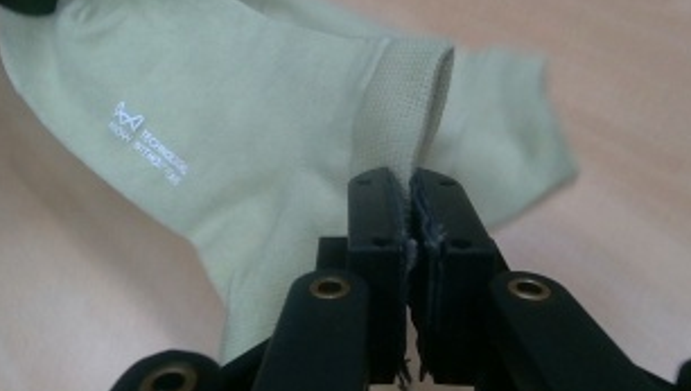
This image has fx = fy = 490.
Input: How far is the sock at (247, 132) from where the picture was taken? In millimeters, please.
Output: 163 millimeters.
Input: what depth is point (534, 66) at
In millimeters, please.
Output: 239 millimeters.
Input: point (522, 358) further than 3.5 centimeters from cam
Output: Yes.
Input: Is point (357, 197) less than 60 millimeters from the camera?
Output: No.
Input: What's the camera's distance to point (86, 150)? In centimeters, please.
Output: 17.0 centimeters.
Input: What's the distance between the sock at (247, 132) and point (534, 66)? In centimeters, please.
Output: 15.3 centimeters.
